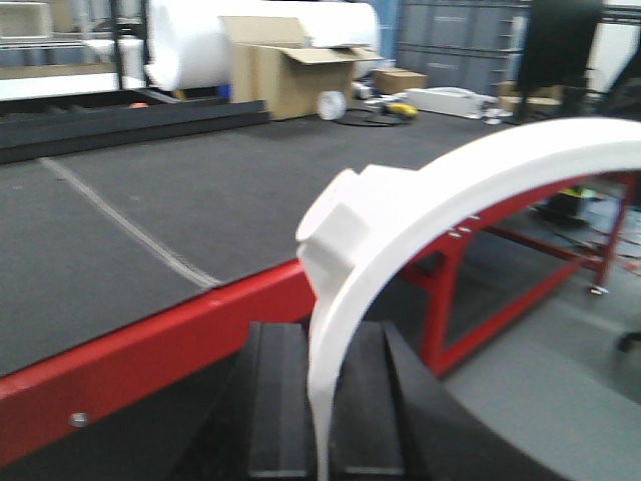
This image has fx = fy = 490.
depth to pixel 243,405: 8.7 cm
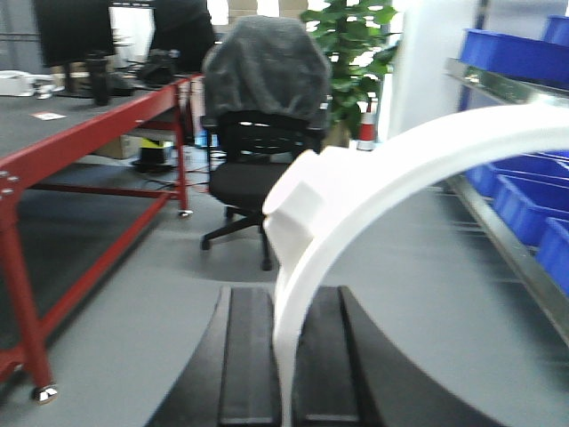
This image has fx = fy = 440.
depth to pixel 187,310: 180.2 cm
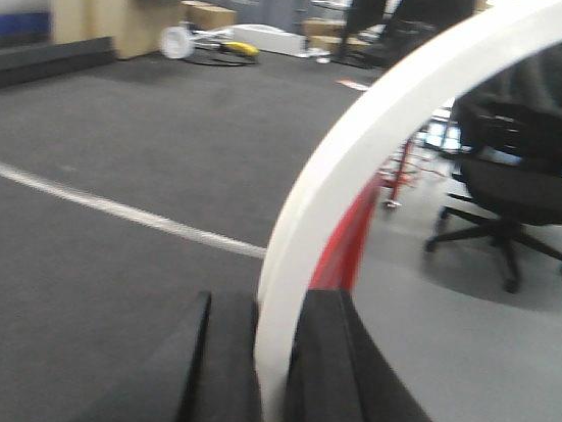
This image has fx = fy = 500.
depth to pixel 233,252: 70.3 cm
